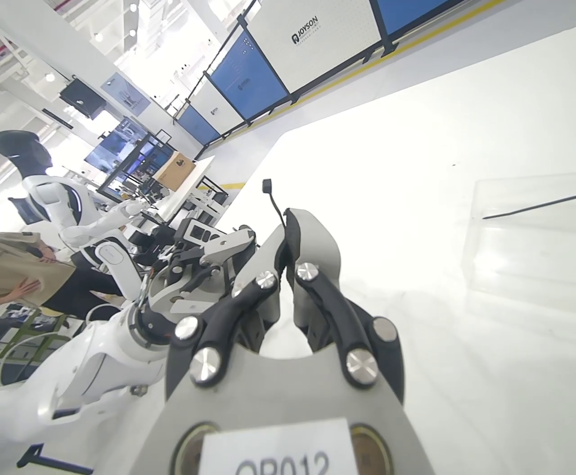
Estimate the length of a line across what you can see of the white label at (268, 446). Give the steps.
Actual size ~ 3.2 cm
Edge pixels: (202, 446), (352, 446)
Size in the image = 352 - 202 = 150 px
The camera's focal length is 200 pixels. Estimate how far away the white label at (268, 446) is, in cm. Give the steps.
Depth = focal length * actual size / size in the image = 200 * 3.2 / 150 = 4.3 cm
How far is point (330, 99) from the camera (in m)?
2.233
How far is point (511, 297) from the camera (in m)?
0.165
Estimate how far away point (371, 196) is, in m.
0.317
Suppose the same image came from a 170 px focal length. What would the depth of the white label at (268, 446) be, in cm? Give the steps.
Depth = focal length * actual size / size in the image = 170 * 3.2 / 150 = 3.6 cm
